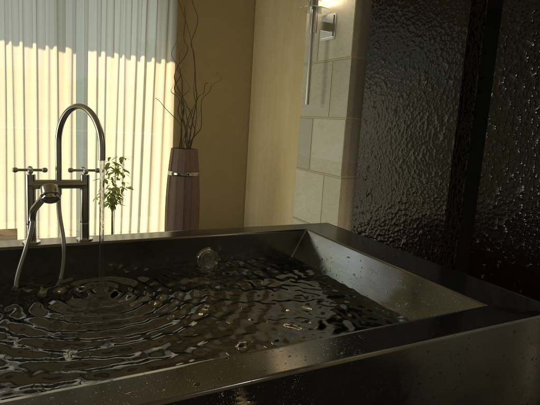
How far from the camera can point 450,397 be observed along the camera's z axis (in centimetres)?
106

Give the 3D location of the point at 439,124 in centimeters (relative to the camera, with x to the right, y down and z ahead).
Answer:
(69, -29, 191)

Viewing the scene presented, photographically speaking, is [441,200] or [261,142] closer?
[441,200]

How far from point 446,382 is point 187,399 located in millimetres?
611

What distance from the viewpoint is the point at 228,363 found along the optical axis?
33.4 inches

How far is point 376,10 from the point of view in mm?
2230

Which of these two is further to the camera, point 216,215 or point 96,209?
point 216,215

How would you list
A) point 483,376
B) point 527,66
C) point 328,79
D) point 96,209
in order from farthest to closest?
point 96,209
point 328,79
point 527,66
point 483,376

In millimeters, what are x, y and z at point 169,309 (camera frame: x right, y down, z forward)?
(-293, 332, 1355)

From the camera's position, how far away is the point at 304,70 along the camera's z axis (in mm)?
2775

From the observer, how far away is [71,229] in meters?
3.60

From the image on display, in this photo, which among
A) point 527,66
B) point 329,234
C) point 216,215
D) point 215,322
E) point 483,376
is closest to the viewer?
point 483,376

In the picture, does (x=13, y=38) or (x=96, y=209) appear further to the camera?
(x=96, y=209)

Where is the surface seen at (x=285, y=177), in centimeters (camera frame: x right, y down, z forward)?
(12, -14, 365)

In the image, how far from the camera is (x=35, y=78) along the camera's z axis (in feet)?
10.9

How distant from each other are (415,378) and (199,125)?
328cm

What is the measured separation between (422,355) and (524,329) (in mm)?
345

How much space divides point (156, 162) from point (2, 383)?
2.98 metres

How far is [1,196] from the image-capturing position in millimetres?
3361

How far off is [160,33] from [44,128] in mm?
1139

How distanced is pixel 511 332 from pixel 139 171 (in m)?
3.17

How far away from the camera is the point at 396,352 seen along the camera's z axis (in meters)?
0.95

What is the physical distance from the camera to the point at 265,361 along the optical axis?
34.0 inches
